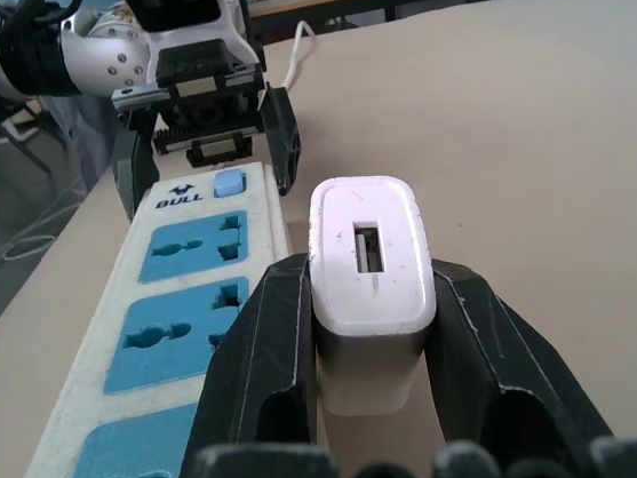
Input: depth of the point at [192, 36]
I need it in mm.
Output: Around 218 mm.
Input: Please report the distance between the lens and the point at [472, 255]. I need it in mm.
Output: It's 154 mm away.
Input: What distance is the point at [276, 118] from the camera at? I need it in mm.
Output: Estimated at 199 mm.
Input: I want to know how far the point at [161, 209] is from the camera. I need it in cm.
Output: I'd estimate 16.0 cm.
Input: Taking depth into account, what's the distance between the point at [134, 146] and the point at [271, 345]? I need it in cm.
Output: Around 16.5 cm.
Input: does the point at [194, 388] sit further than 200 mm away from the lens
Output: No.
